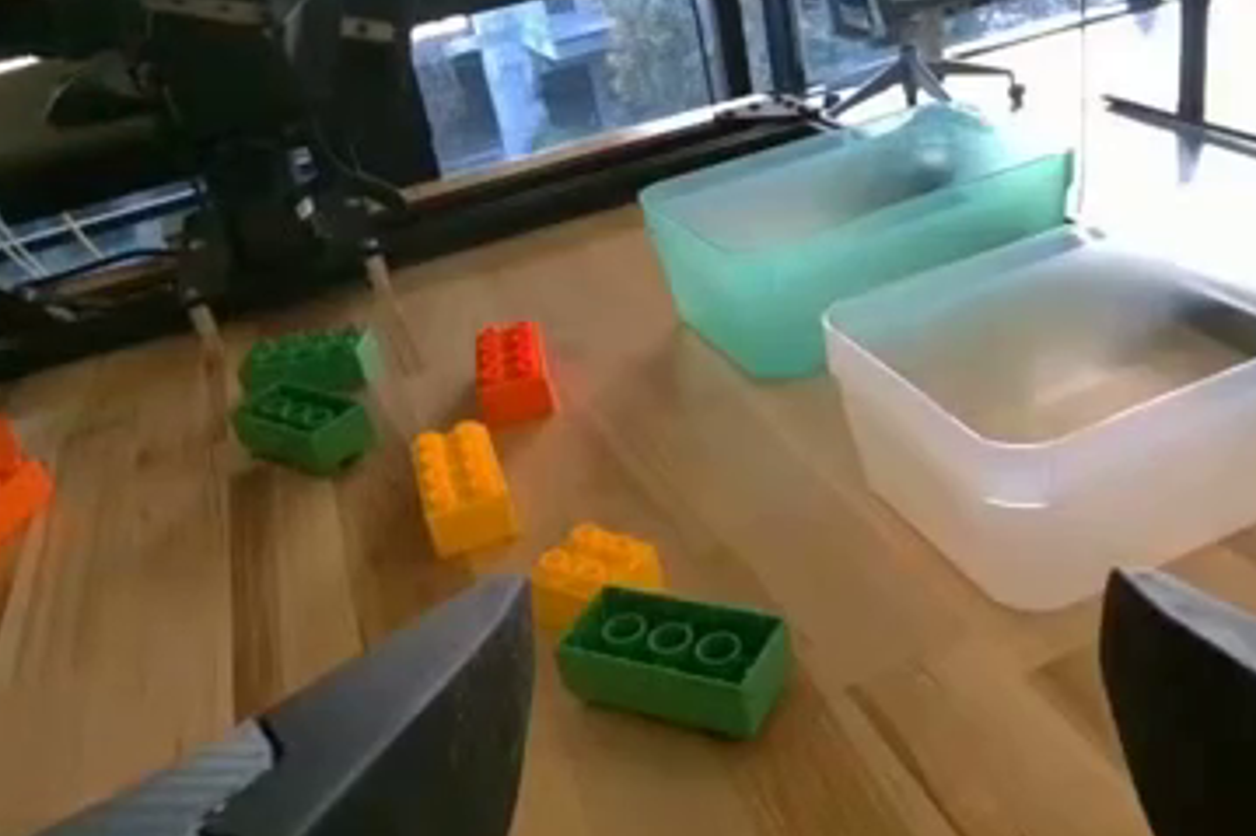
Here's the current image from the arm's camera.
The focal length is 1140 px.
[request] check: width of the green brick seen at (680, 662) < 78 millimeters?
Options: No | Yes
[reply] Yes
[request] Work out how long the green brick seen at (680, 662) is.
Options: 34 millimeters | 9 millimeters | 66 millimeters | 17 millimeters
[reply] 66 millimeters
